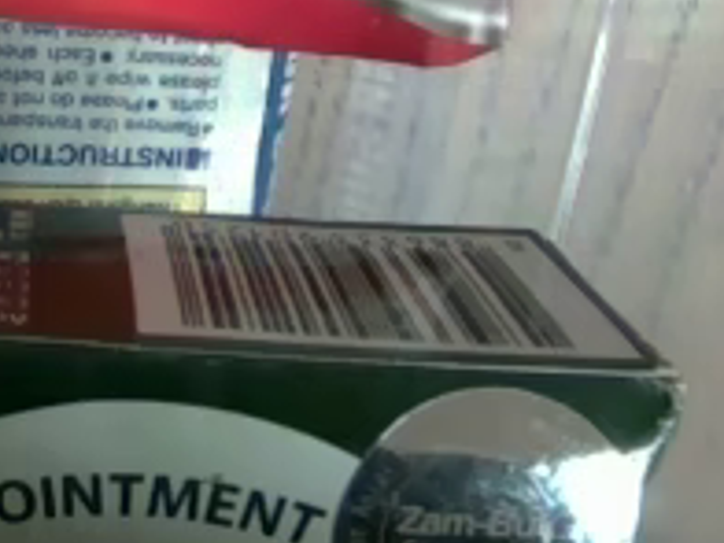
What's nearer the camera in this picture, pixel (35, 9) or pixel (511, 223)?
Pixel (35, 9).
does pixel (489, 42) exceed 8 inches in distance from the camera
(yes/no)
No.
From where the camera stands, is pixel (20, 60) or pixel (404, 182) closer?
Pixel (20, 60).
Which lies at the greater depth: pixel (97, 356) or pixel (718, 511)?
Pixel (718, 511).
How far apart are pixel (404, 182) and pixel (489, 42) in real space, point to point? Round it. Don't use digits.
Three inches.
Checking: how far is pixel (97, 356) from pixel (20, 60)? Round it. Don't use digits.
Three inches.
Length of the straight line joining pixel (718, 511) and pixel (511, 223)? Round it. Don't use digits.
Three inches.
